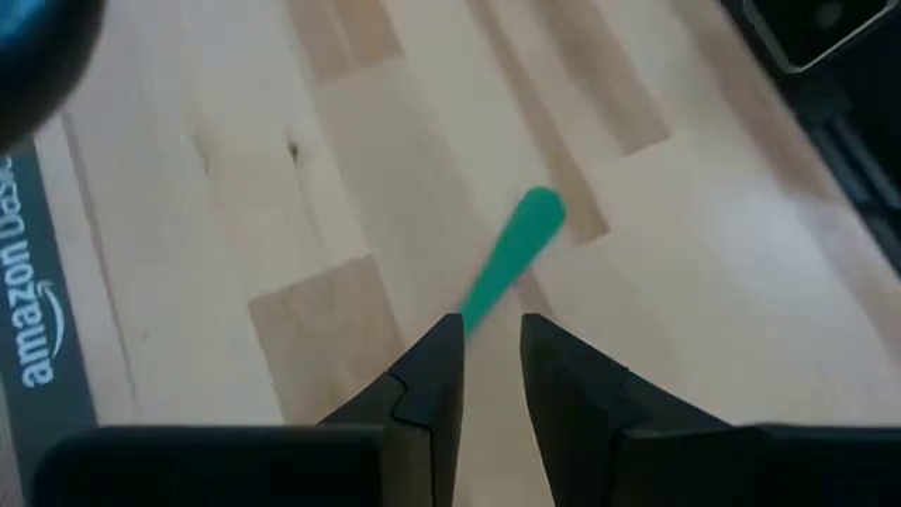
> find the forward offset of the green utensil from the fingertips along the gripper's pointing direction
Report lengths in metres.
about 0.070 m
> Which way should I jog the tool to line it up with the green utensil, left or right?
right
